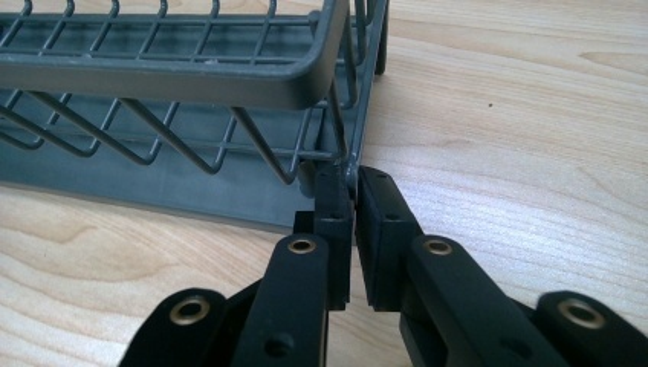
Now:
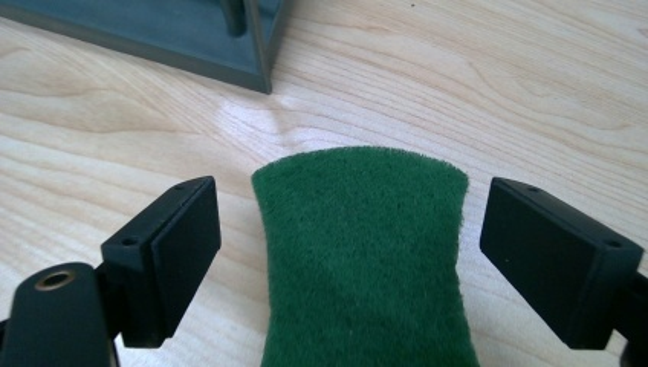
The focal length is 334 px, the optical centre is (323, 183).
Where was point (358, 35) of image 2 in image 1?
[438, 155]
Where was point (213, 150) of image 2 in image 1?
hidden
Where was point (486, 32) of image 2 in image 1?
[588, 124]
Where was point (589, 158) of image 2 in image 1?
out of view
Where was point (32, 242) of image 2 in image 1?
out of view
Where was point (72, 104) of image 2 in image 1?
[146, 288]
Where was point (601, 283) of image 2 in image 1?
on the gripper
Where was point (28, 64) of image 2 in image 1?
[97, 245]
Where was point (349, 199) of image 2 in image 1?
out of view
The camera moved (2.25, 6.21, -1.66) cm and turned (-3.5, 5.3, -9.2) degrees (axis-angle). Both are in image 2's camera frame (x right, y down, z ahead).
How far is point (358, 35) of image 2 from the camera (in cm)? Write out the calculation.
Same point in image 1: (438, 155)
Lens distortion: small
Without the rotation = (438, 155) rotated by (3.5, -5.3, 9.2) degrees = (410, 151)
Shift in y = 151 − 35 = 116 px
Pixels from centre = 151 − 183 = -32 px
Depth = (focal length × move down − pixels from centre × move ahead) ÷ shift = (334 × 6.21 − (-32) × (-1.66)) ÷ 116 = (2074.14 − 53.12) ÷ 116 = 2021.02 ÷ 116 = 17.4 cm
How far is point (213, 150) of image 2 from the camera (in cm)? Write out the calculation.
Same point in image 1: hidden, so can't triangulate
Depth ≈ 15.0 cm
